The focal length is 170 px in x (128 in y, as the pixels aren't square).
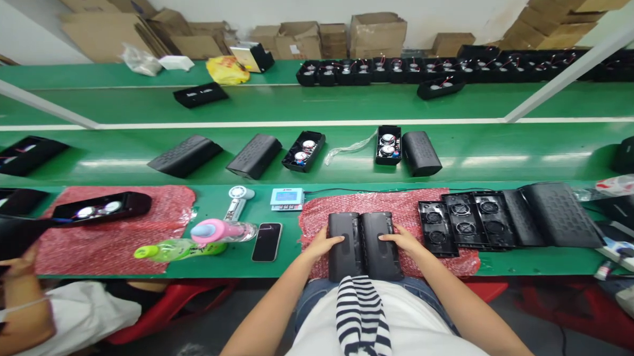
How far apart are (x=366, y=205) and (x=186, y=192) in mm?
696

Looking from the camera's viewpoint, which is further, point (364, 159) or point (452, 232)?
point (364, 159)

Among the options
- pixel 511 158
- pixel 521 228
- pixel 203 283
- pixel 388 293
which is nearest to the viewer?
pixel 388 293

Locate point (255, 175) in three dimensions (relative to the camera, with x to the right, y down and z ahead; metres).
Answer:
(-0.237, -0.011, 0.739)

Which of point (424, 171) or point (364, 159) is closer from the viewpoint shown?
point (424, 171)

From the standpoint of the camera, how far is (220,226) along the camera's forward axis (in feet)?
1.56

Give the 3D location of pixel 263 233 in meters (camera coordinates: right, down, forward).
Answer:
(-0.193, 0.275, 0.668)

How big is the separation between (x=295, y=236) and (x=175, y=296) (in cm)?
79.5

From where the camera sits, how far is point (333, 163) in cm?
71.0

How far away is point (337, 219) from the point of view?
47.9 centimetres

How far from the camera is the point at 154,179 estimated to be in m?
0.80

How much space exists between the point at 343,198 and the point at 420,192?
0.28m

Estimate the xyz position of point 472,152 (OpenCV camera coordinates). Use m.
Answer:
(0.675, -0.148, 0.618)

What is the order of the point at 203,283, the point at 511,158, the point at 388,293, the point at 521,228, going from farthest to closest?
the point at 203,283, the point at 511,158, the point at 521,228, the point at 388,293

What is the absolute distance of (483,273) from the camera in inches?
15.72

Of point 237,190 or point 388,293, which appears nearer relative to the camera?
point 388,293

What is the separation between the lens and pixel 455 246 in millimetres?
434

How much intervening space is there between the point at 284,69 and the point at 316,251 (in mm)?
1388

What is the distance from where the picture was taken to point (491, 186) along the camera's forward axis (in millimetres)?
525

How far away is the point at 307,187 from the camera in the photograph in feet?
2.20

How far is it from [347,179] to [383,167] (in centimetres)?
16.1

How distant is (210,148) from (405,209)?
0.85 meters

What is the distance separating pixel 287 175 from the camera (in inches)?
28.63
